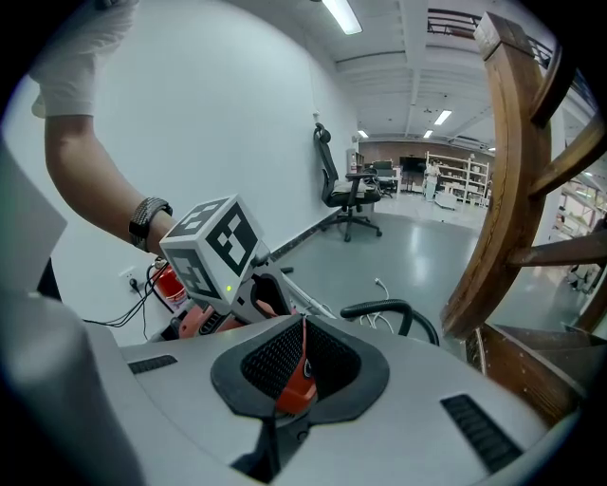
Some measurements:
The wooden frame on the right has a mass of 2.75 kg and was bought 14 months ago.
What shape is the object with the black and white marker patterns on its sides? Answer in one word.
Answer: Cube
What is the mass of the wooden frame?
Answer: The wooden frame has a mass of 2.75 kg.
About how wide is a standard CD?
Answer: A standard CD is about 12 centimetres across.
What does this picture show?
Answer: A fisheye view of a large indoor room shows a person's arm beside a patterned cube, with an office chair by a white wall and a wooden frame on the right.
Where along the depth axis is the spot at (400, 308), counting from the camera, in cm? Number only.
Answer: 40.5
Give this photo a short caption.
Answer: Fisheye view of a workshop room
